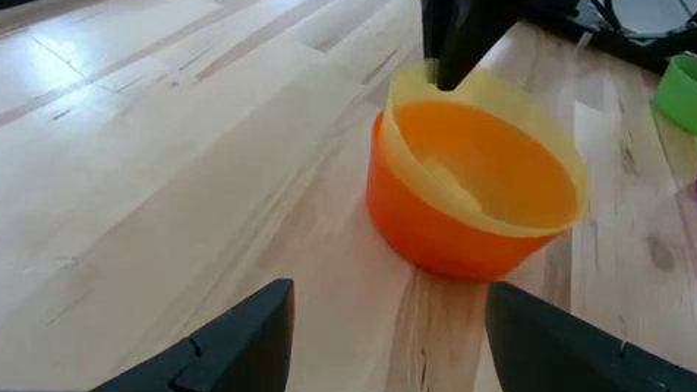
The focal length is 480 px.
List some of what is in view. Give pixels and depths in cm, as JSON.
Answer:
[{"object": "yellow bowl", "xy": [472, 160], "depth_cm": 29.2}]

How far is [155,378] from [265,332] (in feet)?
0.074

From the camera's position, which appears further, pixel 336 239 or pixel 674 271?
pixel 674 271

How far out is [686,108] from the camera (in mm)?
490

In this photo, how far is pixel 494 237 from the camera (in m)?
0.213

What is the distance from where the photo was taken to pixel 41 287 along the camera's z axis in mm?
186

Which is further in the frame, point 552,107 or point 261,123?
point 552,107

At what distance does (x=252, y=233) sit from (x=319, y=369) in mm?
78

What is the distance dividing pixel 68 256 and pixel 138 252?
2.7 cm

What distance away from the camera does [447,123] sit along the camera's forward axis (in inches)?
11.20

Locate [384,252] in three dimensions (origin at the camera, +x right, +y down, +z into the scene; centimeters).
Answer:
(1.9, 3.0, 24.9)

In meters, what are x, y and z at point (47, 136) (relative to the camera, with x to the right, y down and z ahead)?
(-0.155, -0.030, 0.247)

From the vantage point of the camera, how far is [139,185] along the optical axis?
0.786 feet

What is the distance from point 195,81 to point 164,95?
0.028m

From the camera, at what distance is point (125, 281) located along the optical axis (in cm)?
19.7

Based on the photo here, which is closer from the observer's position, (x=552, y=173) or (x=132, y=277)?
(x=132, y=277)

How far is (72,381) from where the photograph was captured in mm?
163

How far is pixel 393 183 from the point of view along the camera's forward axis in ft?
0.758
